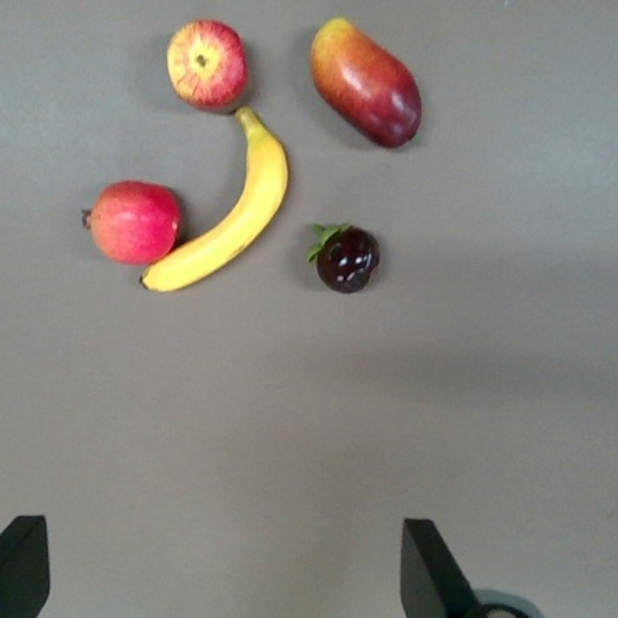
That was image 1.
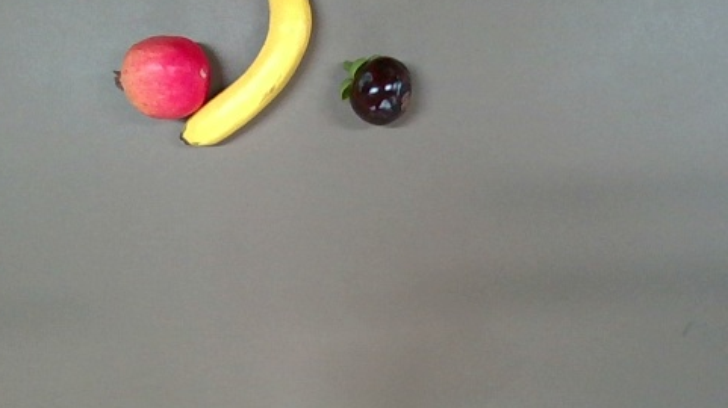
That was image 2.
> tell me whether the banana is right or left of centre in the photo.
Left.
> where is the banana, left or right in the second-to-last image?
Left.
